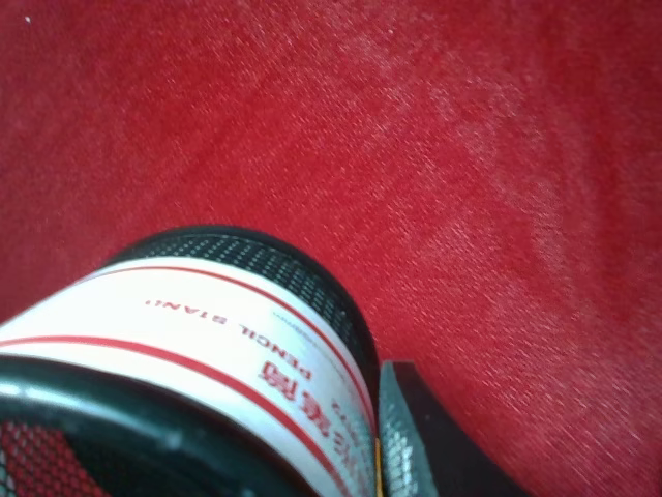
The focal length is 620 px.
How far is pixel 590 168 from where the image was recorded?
271 millimetres

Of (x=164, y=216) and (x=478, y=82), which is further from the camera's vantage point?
(x=164, y=216)

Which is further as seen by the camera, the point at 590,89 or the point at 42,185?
the point at 42,185

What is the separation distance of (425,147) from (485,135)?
2.7 centimetres

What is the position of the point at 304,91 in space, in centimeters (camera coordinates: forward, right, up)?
(29.6, -1.1, 7.6)

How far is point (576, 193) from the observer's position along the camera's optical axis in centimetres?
27.3

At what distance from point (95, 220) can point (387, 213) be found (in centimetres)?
14.9

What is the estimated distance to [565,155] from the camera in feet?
0.897

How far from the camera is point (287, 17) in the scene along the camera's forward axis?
29.7 centimetres

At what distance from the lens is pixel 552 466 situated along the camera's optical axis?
277 millimetres

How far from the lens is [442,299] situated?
0.285 metres

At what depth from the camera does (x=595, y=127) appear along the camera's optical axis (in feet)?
0.888

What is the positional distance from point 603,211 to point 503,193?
0.042 meters

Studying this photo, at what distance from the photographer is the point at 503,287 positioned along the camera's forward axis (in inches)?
11.02

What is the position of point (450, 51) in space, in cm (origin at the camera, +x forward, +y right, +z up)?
(28.2, 5.5, 9.0)

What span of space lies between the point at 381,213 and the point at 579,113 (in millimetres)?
96
